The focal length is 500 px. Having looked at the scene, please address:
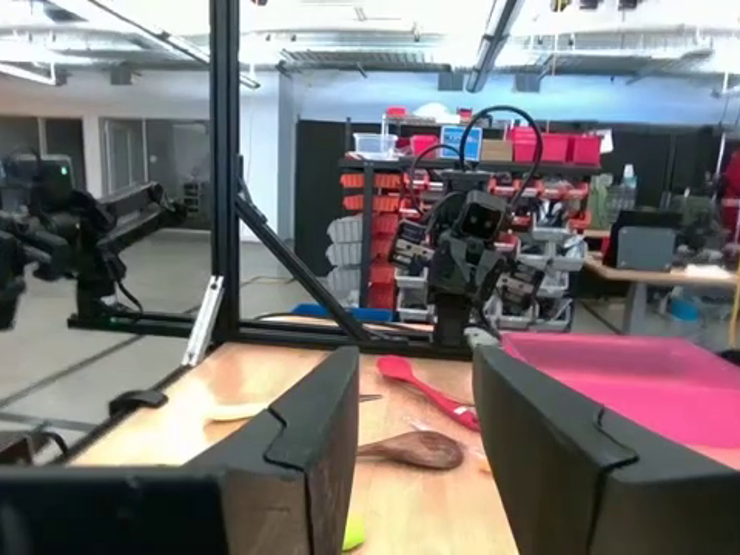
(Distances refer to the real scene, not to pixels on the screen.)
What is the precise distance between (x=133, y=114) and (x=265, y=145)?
132.4 centimetres

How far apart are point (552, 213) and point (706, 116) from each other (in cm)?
336.4

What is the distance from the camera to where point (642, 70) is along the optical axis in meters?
4.450

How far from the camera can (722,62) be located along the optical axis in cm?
423.2

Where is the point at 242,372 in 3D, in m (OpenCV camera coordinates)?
(-0.171, 0.127, 0.665)

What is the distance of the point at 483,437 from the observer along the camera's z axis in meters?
0.098

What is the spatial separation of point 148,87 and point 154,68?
187 mm

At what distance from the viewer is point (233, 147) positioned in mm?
729

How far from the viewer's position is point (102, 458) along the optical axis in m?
0.448

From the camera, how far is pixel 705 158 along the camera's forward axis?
172.05 inches

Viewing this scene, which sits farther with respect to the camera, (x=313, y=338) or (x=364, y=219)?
(x=364, y=219)

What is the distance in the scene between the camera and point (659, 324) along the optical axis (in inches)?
132.80

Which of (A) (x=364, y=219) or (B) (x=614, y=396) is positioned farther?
(A) (x=364, y=219)

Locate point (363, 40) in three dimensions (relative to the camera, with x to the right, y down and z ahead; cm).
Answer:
(-6.4, -215.2, 451.1)

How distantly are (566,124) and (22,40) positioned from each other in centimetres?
524.0

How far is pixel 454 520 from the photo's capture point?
390mm

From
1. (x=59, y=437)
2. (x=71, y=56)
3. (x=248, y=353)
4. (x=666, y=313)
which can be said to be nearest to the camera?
(x=59, y=437)

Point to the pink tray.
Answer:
(642, 378)
